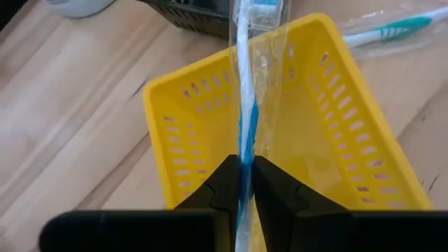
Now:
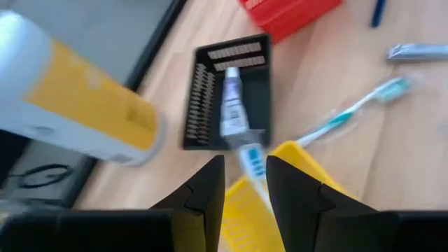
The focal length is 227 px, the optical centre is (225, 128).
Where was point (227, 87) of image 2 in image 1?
out of view
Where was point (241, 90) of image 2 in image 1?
out of view
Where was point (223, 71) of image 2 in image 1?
out of view
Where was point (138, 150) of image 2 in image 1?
out of view
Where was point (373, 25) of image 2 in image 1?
out of view
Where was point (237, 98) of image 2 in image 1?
out of view
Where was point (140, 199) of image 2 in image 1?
[68, 65]
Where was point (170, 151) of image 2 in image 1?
[127, 9]
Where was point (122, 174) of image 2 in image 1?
[53, 24]
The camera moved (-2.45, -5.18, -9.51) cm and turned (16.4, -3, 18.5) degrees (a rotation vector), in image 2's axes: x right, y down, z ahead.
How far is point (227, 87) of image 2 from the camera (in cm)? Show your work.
Same point in image 1: out of view, so can't triangulate
Depth ≈ 32.5 cm
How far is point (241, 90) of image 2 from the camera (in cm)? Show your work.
Same point in image 1: out of view, so can't triangulate
Depth ≈ 32.8 cm
